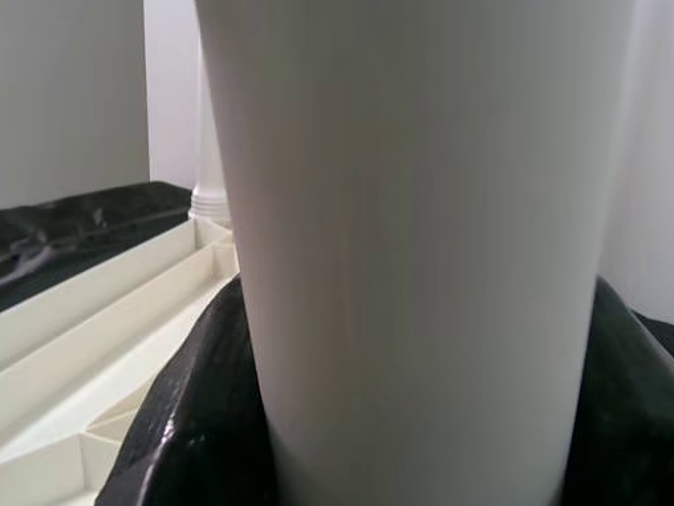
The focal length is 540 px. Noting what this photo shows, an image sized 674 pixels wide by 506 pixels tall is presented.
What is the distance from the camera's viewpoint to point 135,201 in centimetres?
74.1

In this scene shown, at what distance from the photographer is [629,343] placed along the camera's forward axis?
63mm

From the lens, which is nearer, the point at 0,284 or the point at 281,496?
the point at 281,496

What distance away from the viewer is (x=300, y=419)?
0.059m

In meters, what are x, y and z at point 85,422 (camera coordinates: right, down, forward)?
(-0.147, 0.099, 0.319)

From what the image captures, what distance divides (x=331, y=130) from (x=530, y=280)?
0.028 metres

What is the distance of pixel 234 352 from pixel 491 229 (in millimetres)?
32

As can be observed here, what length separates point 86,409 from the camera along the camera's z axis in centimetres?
33.2

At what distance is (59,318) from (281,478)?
1.309 ft

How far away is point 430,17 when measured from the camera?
49 mm

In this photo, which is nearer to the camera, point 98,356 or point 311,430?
point 311,430

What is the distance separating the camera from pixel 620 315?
6.7 cm

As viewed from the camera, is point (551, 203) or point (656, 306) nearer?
point (551, 203)

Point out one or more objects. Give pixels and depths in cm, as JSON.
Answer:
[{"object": "leg", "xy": [415, 177], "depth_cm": 5.5}]

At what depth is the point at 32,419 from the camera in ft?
1.038

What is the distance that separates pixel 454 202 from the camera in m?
0.056

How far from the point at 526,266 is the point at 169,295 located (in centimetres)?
45.4

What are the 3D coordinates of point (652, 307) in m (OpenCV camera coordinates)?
(0.329, 0.056, 0.551)
